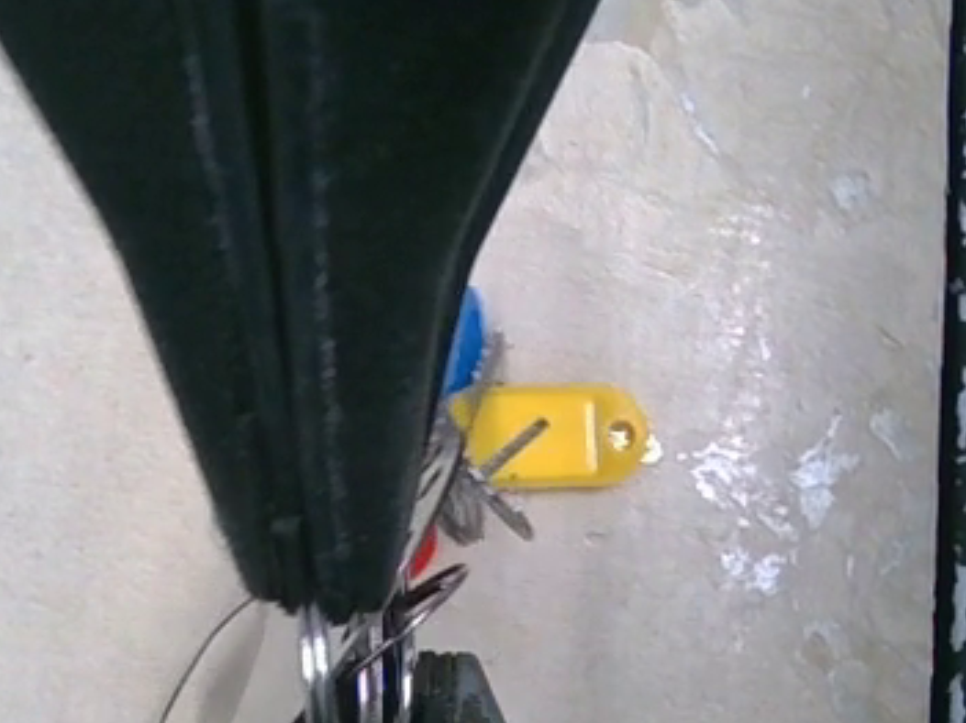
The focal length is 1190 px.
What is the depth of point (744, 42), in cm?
28.1
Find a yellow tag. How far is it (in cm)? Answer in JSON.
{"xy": [584, 454], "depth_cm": 25.7}
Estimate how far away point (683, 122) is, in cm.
27.6
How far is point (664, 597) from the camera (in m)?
0.26
